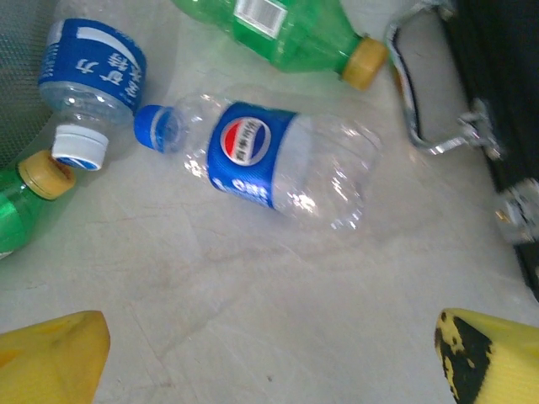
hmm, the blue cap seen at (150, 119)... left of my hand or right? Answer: left
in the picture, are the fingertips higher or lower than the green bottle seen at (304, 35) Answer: lower
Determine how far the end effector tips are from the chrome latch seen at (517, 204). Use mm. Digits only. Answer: 149
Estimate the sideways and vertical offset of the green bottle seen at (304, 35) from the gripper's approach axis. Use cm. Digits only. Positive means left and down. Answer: [-2.2, -7.6]
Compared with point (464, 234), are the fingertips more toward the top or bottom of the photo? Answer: bottom
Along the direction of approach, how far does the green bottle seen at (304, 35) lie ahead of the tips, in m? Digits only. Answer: 0.161
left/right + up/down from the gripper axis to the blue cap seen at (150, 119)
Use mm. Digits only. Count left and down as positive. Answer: [77, -26]
